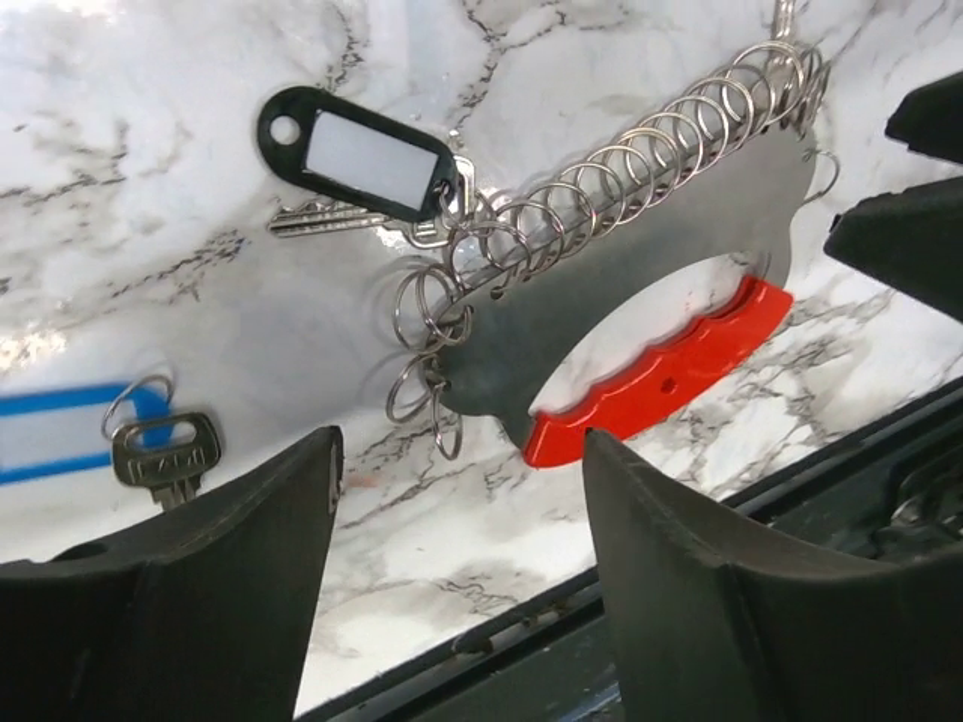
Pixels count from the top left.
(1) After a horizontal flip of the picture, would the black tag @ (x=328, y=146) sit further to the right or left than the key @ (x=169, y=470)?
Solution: Left.
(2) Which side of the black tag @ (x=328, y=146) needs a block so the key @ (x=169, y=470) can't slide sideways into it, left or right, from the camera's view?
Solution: Left.
